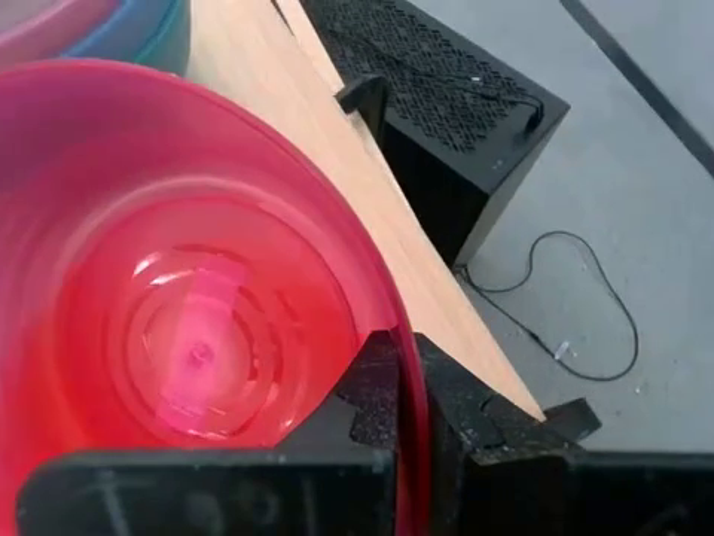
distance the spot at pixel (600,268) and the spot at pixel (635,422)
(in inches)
16.2in
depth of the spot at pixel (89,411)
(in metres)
0.133m
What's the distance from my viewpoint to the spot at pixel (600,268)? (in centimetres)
134.2cm
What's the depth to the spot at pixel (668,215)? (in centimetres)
143.9cm
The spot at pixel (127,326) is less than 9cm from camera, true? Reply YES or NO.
NO
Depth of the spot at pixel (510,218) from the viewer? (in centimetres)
138.4cm
